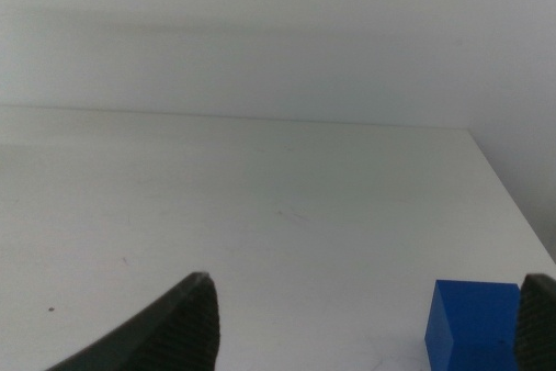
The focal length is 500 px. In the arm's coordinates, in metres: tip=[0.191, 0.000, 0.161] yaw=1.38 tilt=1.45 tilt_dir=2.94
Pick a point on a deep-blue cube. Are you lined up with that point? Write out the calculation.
Deep-blue cube: at (472, 322)
Spot straight below the gripper: below the picture
Gap right in the picture ≈ 0.072 m
Gap up in the picture ≈ 0.112 m
Picture right, in the arm's axes = (cos(yaw), sin(yaw)) = (cos(1.38), sin(1.38)) = (0.190, 0.982)
Picture up, in the arm's axes = (-sin(yaw), cos(yaw)) = (-0.982, 0.190)
Move = gap right × picture right + gap up × picture up = 0.072 × (0.190, 0.982) + 0.112 × (-0.982, 0.190) = (-0.096, 0.092) m
Target = tip + move = (0.191, 0.000) + (-0.096, 0.092) = (0.095, 0.092) m
Length of the move = √((-0.096)² + 0.092²) = 0.133 m
Lined up (within 0.02 m)? 0.133 ≥ 0.02, so no
